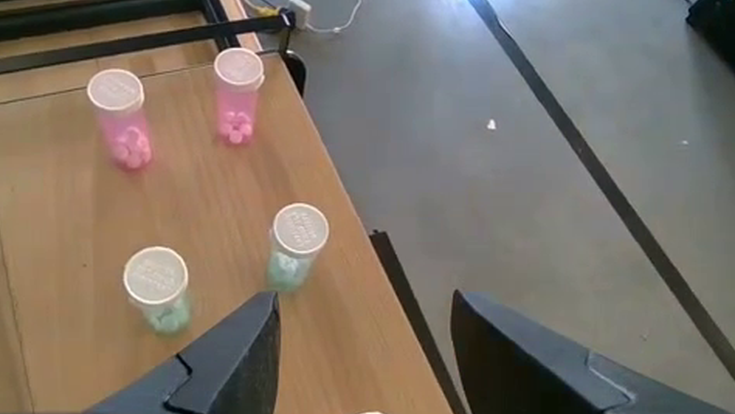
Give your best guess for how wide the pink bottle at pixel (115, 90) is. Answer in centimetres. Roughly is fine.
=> 2 cm
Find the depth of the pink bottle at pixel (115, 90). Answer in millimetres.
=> 250 mm
